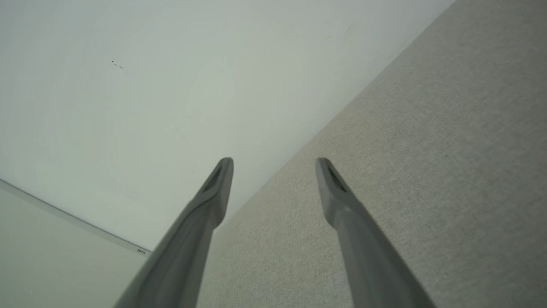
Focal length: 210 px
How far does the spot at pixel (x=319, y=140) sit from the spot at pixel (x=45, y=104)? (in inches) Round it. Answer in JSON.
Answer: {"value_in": 35}
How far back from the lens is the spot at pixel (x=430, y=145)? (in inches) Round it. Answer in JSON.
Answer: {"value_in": 8}
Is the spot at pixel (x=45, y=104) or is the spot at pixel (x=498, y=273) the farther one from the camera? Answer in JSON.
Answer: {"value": "spot at pixel (x=45, y=104)"}
